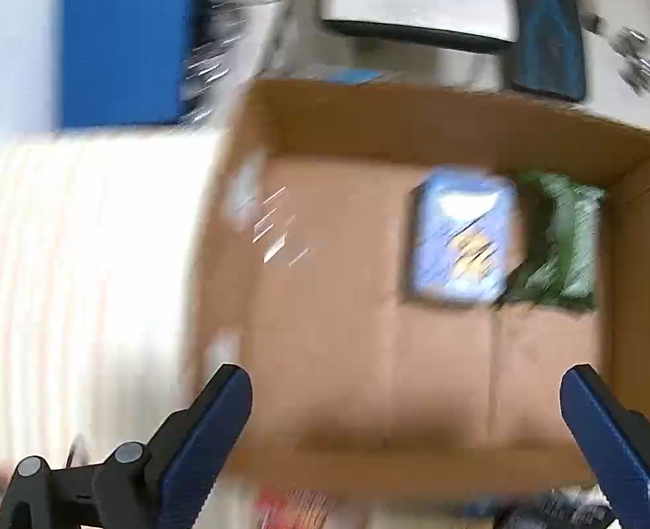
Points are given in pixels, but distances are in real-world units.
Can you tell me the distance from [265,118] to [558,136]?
217 millimetres

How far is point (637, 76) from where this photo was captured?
102.3cm

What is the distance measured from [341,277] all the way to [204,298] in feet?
0.40

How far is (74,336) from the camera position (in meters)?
0.33

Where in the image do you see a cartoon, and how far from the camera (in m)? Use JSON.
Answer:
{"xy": [461, 237], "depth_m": 0.289}

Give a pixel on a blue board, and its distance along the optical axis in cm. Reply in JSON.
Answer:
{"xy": [122, 20], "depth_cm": 56.7}

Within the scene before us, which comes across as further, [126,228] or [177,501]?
[126,228]

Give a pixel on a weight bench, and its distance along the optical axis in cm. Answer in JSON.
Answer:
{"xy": [553, 36], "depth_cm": 96.9}

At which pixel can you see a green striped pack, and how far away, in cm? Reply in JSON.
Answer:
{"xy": [563, 244], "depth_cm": 26.4}

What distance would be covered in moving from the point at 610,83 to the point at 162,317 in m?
1.52

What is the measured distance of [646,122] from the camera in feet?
3.40

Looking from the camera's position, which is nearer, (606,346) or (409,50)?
(606,346)

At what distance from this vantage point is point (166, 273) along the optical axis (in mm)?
337

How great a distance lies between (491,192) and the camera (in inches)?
11.50

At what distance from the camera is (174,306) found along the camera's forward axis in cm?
33.1

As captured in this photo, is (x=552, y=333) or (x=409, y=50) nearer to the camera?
(x=552, y=333)

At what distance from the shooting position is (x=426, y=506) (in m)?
0.26

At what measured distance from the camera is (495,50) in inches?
28.32

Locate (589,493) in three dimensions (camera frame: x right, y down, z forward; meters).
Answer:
(0.218, 0.207, 0.256)

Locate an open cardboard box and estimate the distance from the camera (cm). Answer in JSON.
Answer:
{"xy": [336, 333], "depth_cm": 31.0}

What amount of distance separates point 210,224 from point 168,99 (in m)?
0.53

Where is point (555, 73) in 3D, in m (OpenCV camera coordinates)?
(0.674, -0.584, 0.980)
